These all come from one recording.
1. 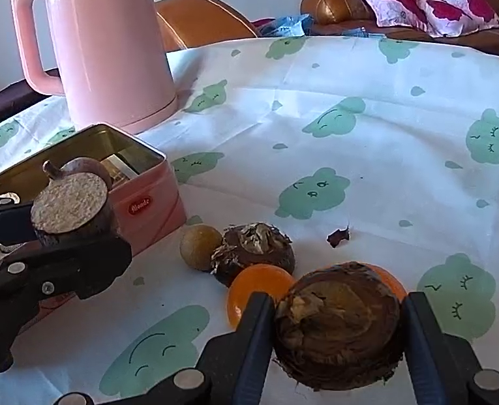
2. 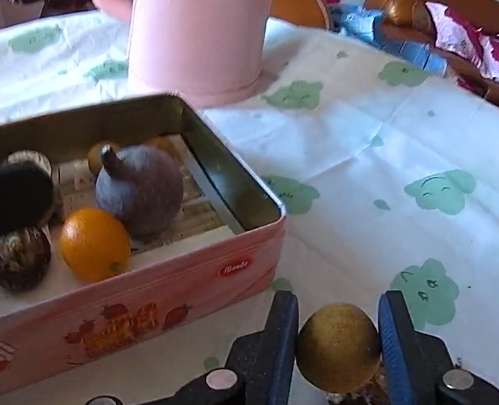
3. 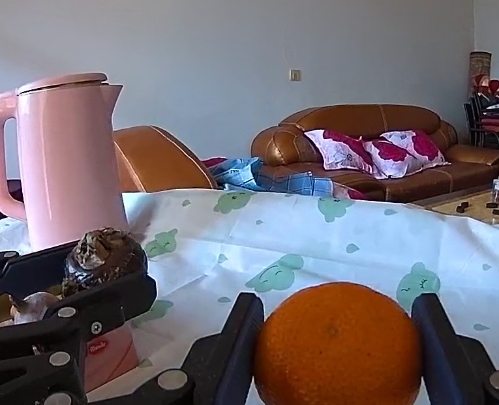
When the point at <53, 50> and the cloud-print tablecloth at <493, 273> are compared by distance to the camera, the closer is the cloud-print tablecloth at <493, 273>.
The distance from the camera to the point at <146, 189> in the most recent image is 133 cm.
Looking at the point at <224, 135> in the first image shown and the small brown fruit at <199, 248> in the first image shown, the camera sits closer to the small brown fruit at <199, 248> in the first image shown.
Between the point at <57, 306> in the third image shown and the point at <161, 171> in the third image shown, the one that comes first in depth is the point at <57, 306> in the third image shown.
